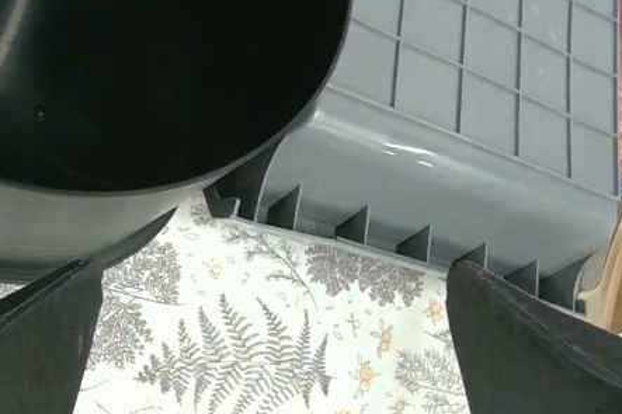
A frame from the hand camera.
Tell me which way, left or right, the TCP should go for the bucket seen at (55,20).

left

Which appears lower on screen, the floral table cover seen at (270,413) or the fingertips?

the floral table cover seen at (270,413)

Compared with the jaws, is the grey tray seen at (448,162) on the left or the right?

right

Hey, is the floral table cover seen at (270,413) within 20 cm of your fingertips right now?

no

